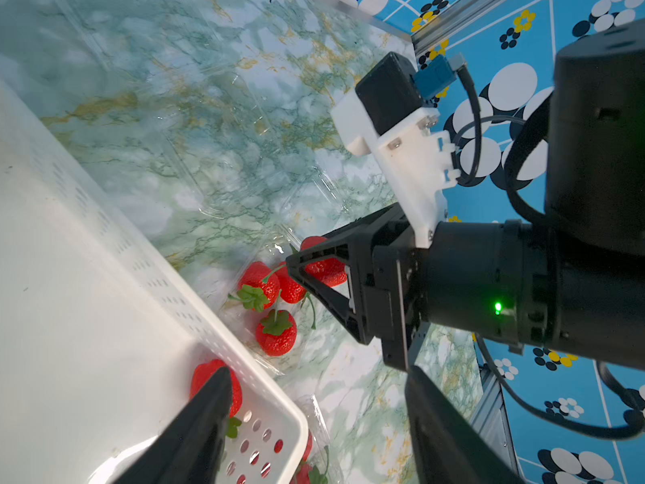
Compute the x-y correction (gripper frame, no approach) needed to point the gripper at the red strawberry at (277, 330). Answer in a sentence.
It's 3.4cm to the left and 11.2cm down in the gripper's frame.
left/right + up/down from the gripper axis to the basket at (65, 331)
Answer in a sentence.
Aligning the claw with the basket at (65, 331) in gripper coordinates takes 16.8cm to the left and 5.3cm down.
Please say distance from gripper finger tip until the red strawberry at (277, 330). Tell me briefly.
17.5cm, roughly.
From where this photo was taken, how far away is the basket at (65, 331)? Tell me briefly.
Close to 18.3cm.
